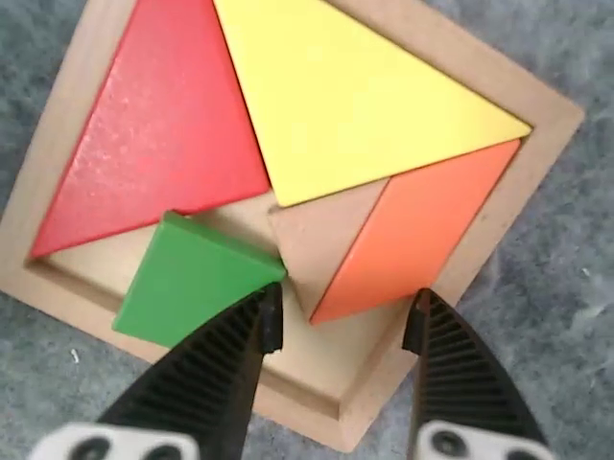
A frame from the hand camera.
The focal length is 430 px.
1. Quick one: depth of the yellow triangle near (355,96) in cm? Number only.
11.0
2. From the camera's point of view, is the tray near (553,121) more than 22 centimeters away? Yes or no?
no
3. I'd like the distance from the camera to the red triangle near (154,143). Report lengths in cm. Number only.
11.2
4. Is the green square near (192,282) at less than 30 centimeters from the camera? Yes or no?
yes
